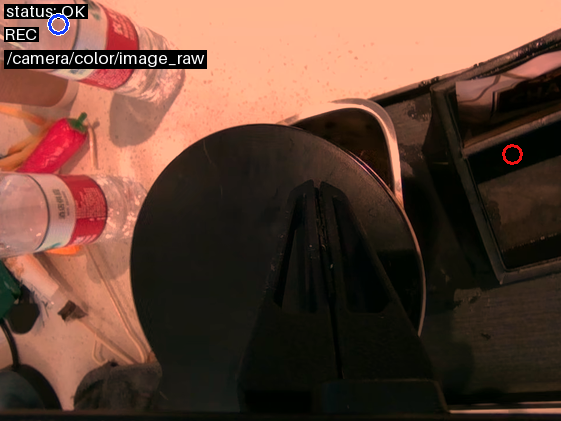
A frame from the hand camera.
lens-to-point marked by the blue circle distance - 25.5 centimetres
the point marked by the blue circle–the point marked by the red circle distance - 31.8 centimetres
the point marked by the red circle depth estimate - 25.2 centimetres
